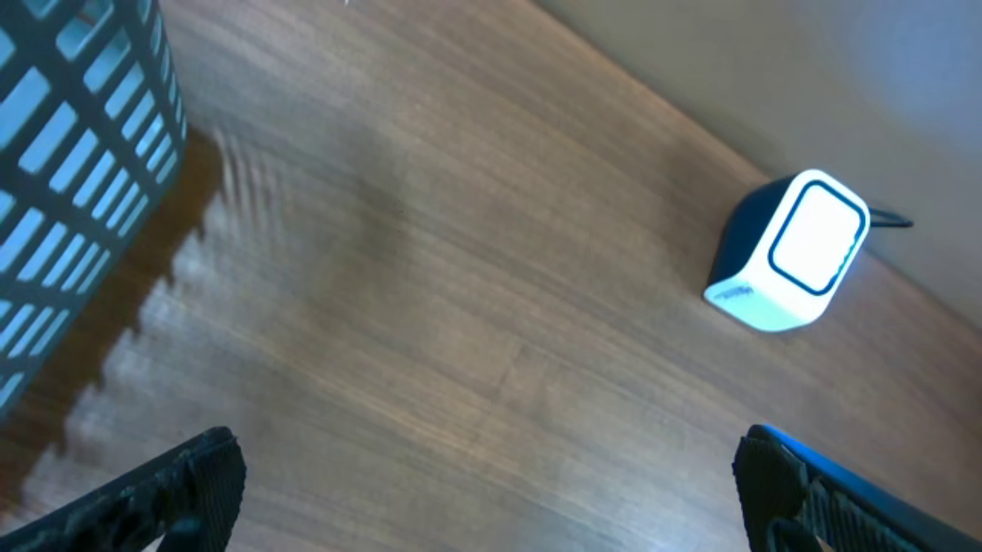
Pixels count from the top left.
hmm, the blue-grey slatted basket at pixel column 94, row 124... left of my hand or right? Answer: Left.
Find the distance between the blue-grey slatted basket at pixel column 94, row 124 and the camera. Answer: 20.3 centimetres.
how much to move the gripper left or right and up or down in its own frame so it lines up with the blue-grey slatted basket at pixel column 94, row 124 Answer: 16.4 centimetres left, 3.9 centimetres up.
